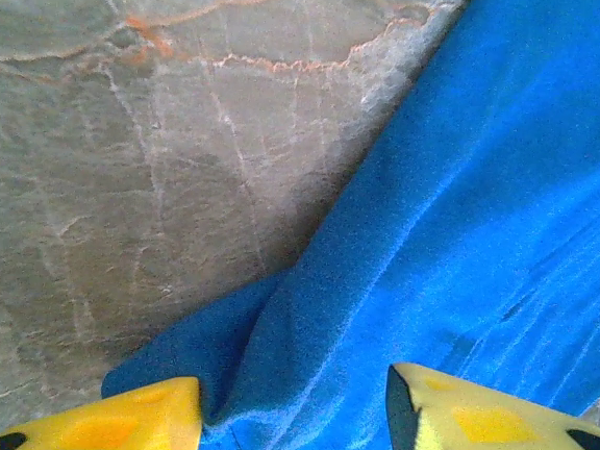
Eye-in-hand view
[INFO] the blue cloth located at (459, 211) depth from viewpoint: 0.13 metres.
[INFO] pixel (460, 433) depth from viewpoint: 0.06 metres.
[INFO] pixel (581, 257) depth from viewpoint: 0.17 metres.
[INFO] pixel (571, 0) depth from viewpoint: 0.12 metres.
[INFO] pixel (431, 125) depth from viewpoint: 0.11 metres.
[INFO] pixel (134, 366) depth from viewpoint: 0.10 metres.
